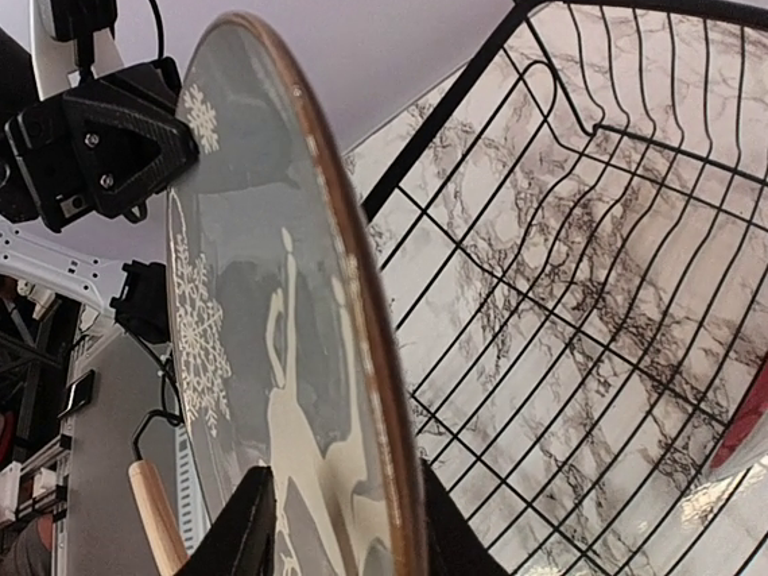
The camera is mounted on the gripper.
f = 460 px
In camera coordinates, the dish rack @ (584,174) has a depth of 371 mm.
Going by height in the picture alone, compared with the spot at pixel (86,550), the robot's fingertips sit higher.
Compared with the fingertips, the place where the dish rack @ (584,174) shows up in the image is higher.
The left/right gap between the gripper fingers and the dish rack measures 230 mm right.
